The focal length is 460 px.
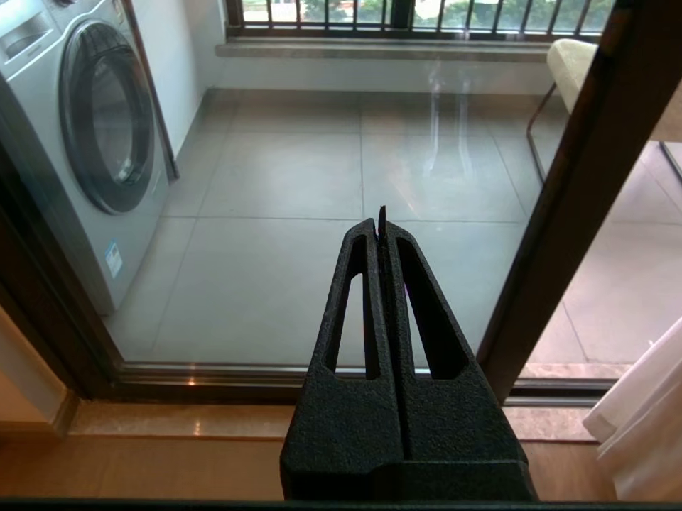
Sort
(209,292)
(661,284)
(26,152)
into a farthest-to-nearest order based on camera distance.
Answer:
(661,284) → (209,292) → (26,152)

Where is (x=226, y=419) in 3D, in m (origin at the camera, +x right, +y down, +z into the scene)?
(-0.279, 0.397, 1.110)

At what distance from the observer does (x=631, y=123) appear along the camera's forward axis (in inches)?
23.97

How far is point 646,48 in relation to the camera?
0.540 meters

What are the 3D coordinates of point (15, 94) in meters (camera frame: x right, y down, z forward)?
(-0.481, -0.238, 0.676)

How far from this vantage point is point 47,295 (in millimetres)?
848

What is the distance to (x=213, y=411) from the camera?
1.121 metres

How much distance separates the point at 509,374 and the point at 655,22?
74.8 centimetres

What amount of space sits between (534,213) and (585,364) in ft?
2.434

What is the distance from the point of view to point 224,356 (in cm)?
110.3

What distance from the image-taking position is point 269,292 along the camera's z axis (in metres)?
0.977

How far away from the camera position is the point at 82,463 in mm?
1041

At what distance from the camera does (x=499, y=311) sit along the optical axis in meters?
0.922

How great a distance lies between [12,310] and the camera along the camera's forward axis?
2.815 ft

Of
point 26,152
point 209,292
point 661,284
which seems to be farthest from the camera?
point 661,284

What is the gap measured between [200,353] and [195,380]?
0.228ft

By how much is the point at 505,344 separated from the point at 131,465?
88.0 cm

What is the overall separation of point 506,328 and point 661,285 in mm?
895

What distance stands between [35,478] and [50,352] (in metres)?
0.302

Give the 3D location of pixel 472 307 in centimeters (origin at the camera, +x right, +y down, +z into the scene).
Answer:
(26.5, 10.7, 93.6)

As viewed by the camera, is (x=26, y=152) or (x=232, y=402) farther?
(x=232, y=402)

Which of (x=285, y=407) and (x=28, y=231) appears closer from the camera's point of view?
(x=28, y=231)

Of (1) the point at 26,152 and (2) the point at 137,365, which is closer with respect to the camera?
(1) the point at 26,152
